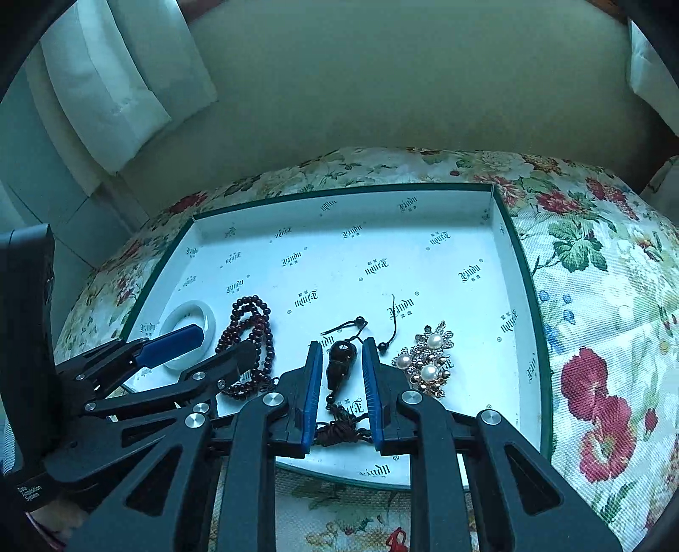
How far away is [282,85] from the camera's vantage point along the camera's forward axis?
0.331 meters

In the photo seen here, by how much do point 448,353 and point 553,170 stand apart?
33.7 cm

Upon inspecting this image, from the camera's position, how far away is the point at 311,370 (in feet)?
0.313

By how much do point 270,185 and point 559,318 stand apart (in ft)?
1.285

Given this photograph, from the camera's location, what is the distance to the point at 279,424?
70 mm

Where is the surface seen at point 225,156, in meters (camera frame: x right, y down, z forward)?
(-0.233, -0.254, 0.436)

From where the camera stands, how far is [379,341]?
16.3 centimetres

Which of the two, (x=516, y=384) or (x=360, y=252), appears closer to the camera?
(x=516, y=384)

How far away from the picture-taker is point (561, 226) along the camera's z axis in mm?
178

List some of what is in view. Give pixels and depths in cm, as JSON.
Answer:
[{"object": "pearl brooch", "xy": [427, 361], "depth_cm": 12.8}, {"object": "dark pendant", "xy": [342, 365], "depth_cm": 14.7}]

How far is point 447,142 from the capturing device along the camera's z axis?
1.244 ft

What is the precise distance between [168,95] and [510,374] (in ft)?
1.686

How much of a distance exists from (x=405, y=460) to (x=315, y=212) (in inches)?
8.46

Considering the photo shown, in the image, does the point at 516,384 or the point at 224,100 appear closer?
the point at 516,384

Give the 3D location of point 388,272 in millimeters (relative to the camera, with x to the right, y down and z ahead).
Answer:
(35, -9, 194)

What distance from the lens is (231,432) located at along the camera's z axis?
65mm

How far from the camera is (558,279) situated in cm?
15.2
